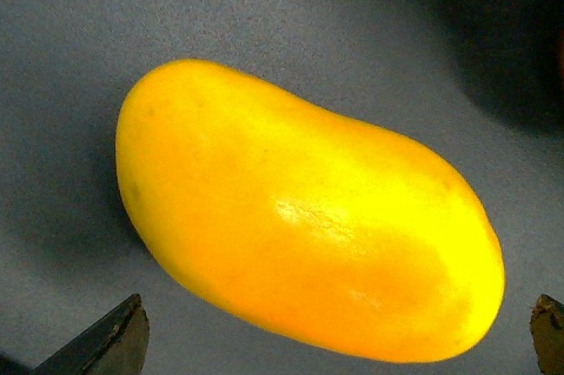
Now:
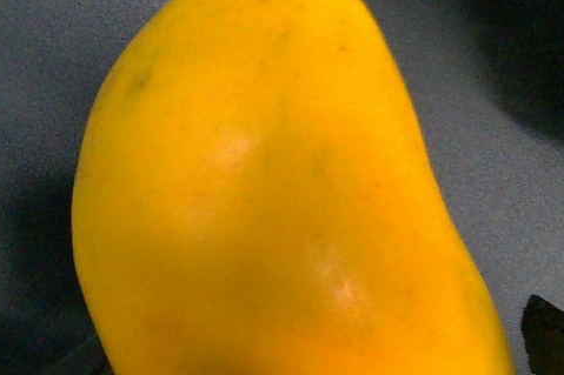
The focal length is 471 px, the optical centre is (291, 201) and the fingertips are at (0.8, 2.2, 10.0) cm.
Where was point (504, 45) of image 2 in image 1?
[467, 49]
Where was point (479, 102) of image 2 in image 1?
[450, 87]
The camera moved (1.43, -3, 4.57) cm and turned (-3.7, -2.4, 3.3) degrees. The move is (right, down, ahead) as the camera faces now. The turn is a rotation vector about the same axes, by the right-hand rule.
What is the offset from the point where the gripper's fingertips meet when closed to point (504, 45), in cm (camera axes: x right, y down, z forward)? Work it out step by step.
In image 1: (467, 49)
Lens distortion: small
With the camera's turn undone = (467, 49) rotated by (3.7, 2.4, -3.3) degrees = (484, 1)
Shift in y = 1 - 45 = -44 px
Pixels from centre = 1 - 201 = -200 px
Depth = (focal length * move down - pixels from centre * move ahead) / shift = (471 * (-3) - (-200) * 4.57) / (-44) = (-1413 - (-914)) / (-44) = -499 / (-44) = 11.3 cm
Right of the camera = (x - centre x) * depth / focal length = (504 - 291) * 11.3 / 471 = 5.1 cm
Down from the camera = (y - centre y) * depth / focal length = (45 - 201) * 11.3 / 471 = -3.7 cm
Offset = (right, down, depth) - fingertips = (5.1, -3.7, 11.3) - (0.8, 2.2, 10.0) = (4.3, -5.9, 1.3) cm
If I closed now, would that point be between the fingertips? no
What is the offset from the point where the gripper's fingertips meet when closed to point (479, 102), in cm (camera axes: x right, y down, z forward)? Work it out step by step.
In image 1: (450, 87)
Lens distortion: small
With the camera's turn undone = (450, 87) rotated by (3.7, 2.4, -3.3) degrees = (468, 42)
Shift in y = 42 - 102 = -60 px
Pixels from centre = 42 - 201 = -159 px
Depth = (focal length * move down - pixels from centre * move ahead) / shift = (471 * (-3) - (-159) * 4.57) / (-60) = (-1413 - (-726.63)) / (-60) = -686.37 / (-60) = 11.4 cm
Right of the camera = (x - centre x) * depth / focal length = (479 - 291) * 11.4 / 471 = 4.6 cm
Down from the camera = (y - centre y) * depth / focal length = (102 - 201) * 11.4 / 471 = -2.4 cm
Offset = (right, down, depth) - fingertips = (4.6, -2.4, 11.4) - (0.8, 2.2, 10.0) = (3.8, -4.6, 1.4) cm
If I closed now, would that point be between the fingertips? no
